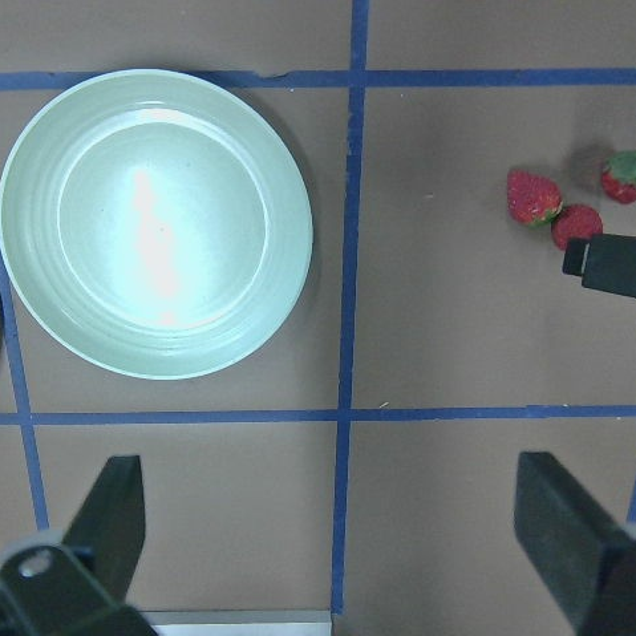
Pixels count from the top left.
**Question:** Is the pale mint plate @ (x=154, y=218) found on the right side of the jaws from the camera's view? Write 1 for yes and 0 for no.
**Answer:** 0

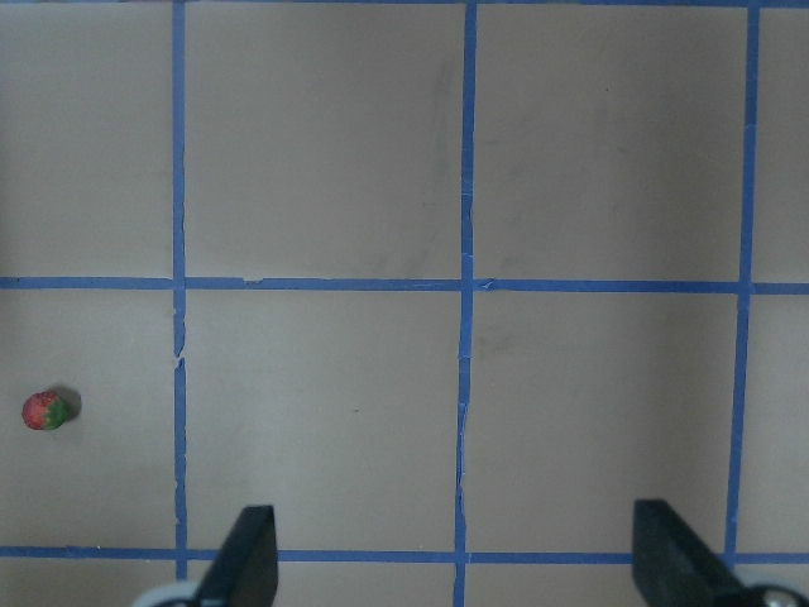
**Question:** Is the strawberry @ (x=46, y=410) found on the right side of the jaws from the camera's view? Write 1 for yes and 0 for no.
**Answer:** 0

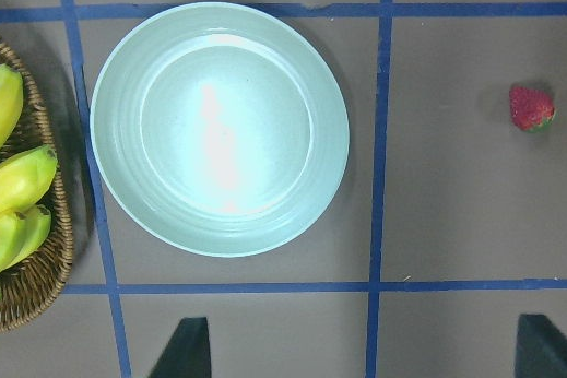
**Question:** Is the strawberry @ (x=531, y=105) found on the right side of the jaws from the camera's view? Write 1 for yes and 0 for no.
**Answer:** 1

